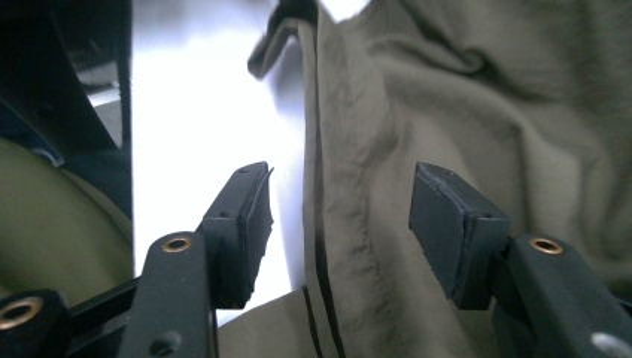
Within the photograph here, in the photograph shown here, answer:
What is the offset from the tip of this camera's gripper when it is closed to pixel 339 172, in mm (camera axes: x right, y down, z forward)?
(1, -9, 29)

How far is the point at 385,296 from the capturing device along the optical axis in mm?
119

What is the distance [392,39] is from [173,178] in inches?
5.63

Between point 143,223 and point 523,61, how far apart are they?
0.202 meters

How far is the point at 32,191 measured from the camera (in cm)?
18.9

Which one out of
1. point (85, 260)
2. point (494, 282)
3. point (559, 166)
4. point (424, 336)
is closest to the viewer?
point (494, 282)

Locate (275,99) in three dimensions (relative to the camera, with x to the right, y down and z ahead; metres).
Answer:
(-0.021, -0.042, 0.171)

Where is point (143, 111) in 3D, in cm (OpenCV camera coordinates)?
(-9.3, -3.7, 17.5)

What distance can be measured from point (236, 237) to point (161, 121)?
0.125 metres

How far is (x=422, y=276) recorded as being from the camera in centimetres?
11.8

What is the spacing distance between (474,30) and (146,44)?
0.644ft

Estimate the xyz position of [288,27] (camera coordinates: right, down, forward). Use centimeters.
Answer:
(-1.5, -8.2, 17.6)

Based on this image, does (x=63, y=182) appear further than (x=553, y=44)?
Yes

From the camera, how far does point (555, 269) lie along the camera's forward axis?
0.202ft

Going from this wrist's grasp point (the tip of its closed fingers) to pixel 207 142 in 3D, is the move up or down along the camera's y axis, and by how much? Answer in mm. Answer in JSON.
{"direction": "up", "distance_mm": 24}

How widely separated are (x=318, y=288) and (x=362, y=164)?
0.062 meters

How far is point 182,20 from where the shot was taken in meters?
0.214

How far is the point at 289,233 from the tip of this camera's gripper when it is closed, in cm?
2.7

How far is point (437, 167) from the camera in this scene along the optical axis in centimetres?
9.9

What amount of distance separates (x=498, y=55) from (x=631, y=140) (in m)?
0.070

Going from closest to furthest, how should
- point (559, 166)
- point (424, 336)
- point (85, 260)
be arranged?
point (424, 336)
point (559, 166)
point (85, 260)

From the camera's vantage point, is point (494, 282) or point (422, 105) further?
point (422, 105)

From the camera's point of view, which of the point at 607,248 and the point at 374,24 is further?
the point at 374,24

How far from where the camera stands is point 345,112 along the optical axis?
0.534 ft

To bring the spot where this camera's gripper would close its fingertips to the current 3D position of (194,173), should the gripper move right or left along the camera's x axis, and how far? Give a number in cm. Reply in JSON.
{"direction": "left", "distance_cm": 6.5}

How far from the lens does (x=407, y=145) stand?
0.546ft

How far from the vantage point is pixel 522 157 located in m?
0.149
